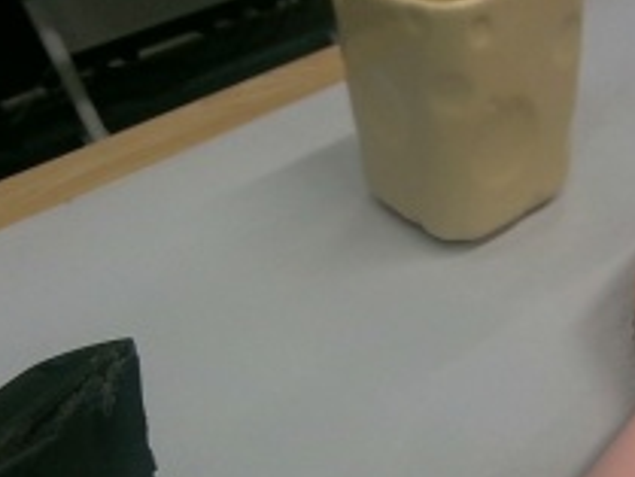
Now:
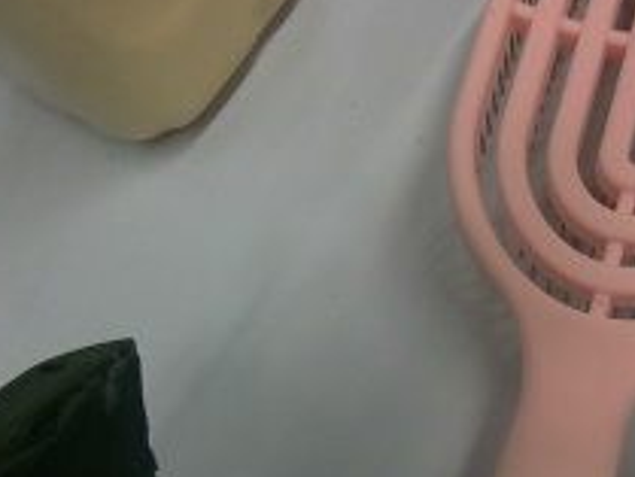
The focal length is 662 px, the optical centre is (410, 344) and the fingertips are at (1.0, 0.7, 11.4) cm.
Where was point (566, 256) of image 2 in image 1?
out of view
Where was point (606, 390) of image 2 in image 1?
out of view
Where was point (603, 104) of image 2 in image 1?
out of view
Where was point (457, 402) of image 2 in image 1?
[593, 419]
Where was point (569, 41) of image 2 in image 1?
out of view
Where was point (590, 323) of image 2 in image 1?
out of view
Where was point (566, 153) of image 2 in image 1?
out of view
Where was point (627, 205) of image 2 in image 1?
out of view
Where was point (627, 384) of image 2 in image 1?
out of view
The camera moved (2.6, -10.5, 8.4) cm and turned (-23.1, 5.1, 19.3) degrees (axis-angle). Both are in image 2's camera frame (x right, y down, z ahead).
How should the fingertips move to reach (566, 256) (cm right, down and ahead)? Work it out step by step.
In image 1: out of view, so can't triangulate
Depth by eye ~ 12.3 cm
Right of the camera = (x - centre x) * depth / focal length = (566 - 410) * 12.3 / 662 = 2.9 cm
Down from the camera = (y - centre y) * depth / focal length = (256 - 344) * 12.3 / 662 = -1.6 cm
Offset = (right, down, depth) - fingertips = (2.9, -1.6, 12.3) - (1.0, 0.7, 11.4) = (1.9, -2.3, 0.9) cm
Between the fingers? no
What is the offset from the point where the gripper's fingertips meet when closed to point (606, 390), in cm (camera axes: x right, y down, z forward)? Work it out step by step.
In image 1: out of view, so can't triangulate
Depth by eye ~ 11.9 cm
Right of the camera = (x - centre x) * depth / focal length = (606 - 410) * 11.9 / 662 = 3.5 cm
Down from the camera = (y - centre y) * depth / focal length = (390 - 344) * 11.9 / 662 = 0.8 cm
Offset = (right, down, depth) - fingertips = (3.5, 0.8, 11.9) - (1.0, 0.7, 11.4) = (2.5, 0.1, 0.5) cm
Between the fingers? maybe
